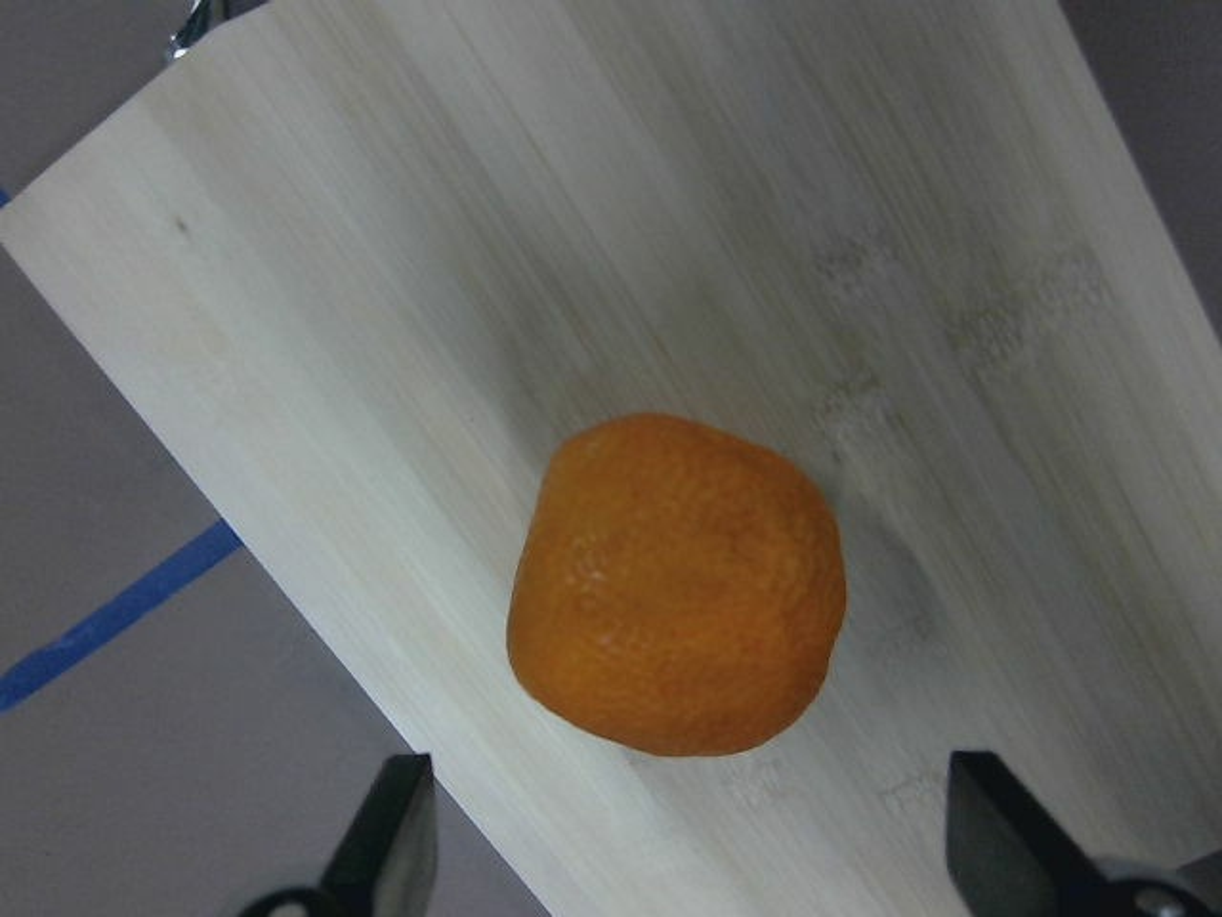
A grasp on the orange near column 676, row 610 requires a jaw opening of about 6.7 cm.
